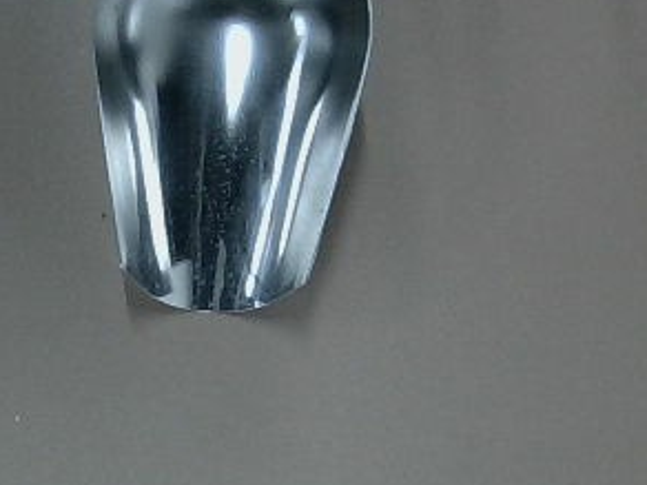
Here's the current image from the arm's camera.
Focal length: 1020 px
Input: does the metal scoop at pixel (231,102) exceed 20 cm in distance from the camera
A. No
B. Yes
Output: B. Yes
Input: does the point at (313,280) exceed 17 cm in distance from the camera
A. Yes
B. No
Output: A. Yes
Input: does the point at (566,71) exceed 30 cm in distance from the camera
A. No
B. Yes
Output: B. Yes
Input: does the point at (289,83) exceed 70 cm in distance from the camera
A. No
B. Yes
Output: A. No
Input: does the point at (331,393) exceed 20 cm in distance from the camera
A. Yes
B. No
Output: A. Yes
